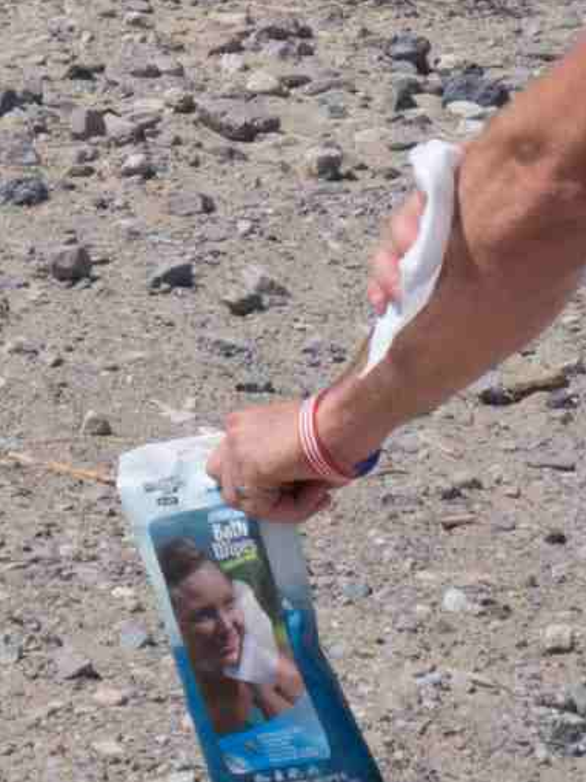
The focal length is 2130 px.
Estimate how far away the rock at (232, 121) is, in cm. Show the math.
Endpoints: (196, 117), (280, 123)
Actual size ≈ 20.6 cm
Size in pixels = √((280 − 196)² + (123 − 117)²) = 84 px
Depth = focal length × actual size ÷ size in pixels = 2130 × 20.6 ÷ 84 = 522.4 cm
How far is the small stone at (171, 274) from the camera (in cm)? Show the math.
Endpoints: (148, 280), (195, 273)
Actual size ≈ 9.6 cm
Size in pixels = √((195 − 148)² + (280 − 273)²) = 48 px
Depth = focal length × actual size ÷ size in pixels = 2130 × 9.6 ÷ 48 = 426.0 cm
